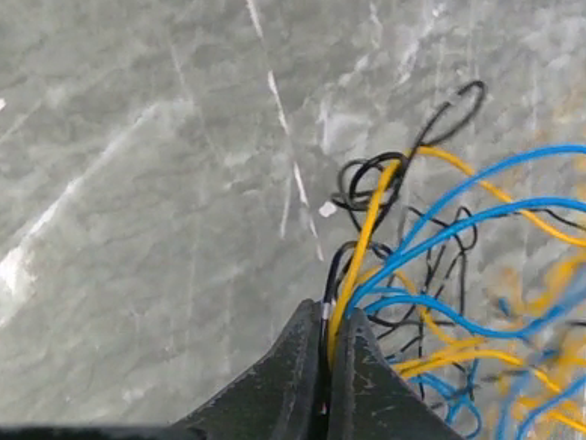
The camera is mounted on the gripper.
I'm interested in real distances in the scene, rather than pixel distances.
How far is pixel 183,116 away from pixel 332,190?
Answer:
6.7 cm
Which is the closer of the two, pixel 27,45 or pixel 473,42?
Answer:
pixel 27,45
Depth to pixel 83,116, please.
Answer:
25.3 cm
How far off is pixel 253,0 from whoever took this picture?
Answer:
27.4 cm
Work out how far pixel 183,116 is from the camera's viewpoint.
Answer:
26.3 cm
